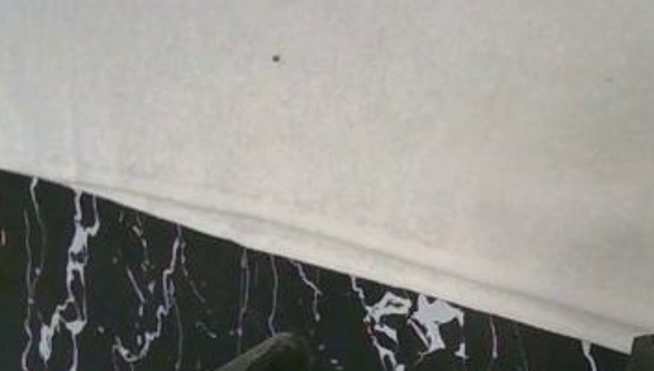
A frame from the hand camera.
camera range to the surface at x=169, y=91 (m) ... 0.358
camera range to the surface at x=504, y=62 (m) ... 0.238
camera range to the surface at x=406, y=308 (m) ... 0.274
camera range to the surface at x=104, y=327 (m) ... 0.414
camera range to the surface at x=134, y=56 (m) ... 0.374
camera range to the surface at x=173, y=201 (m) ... 0.364
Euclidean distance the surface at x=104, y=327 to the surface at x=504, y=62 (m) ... 0.258
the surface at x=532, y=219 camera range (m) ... 0.234
